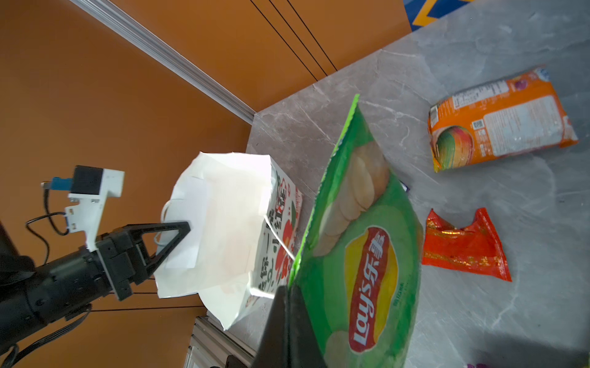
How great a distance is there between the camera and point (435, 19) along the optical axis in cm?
46.2

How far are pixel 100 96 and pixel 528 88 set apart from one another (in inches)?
34.25

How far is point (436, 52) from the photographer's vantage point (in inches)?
16.61

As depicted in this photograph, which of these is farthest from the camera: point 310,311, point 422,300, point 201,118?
point 201,118

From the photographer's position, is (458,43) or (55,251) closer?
(458,43)

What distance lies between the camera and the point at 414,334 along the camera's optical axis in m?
0.300

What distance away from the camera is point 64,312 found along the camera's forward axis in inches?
8.36

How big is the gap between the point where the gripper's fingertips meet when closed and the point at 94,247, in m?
0.256

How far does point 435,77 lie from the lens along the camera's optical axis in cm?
40.6

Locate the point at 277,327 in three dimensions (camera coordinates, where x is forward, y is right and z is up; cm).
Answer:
(6.9, -0.4, -4.6)

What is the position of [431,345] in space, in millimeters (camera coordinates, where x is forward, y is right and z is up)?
(286, 198, -216)

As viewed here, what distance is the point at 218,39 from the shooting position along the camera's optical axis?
24.05 inches

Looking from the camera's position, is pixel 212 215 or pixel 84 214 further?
pixel 212 215

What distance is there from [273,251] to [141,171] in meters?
0.515

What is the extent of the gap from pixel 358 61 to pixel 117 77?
0.676 metres

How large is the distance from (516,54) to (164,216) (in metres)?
0.594

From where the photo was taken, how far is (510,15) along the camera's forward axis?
35.3 centimetres

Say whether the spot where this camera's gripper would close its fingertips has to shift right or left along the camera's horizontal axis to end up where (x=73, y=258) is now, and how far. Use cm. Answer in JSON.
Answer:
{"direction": "left", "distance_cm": 23.3}

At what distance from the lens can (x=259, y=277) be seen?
0.917ft

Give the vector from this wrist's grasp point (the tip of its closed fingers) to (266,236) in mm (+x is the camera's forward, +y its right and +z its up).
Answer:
(202, -30, -28)

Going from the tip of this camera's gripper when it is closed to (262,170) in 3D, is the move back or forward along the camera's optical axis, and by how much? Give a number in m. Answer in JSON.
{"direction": "forward", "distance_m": 0.248}

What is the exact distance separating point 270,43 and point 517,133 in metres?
0.564

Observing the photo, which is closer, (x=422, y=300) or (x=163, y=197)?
(x=422, y=300)

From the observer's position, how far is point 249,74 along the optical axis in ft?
2.343

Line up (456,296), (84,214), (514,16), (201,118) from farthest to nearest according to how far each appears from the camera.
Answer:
(201,118)
(514,16)
(456,296)
(84,214)

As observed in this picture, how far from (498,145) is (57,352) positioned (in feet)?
3.017

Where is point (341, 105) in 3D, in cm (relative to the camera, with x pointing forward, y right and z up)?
(55.2, 14.3, 18.1)
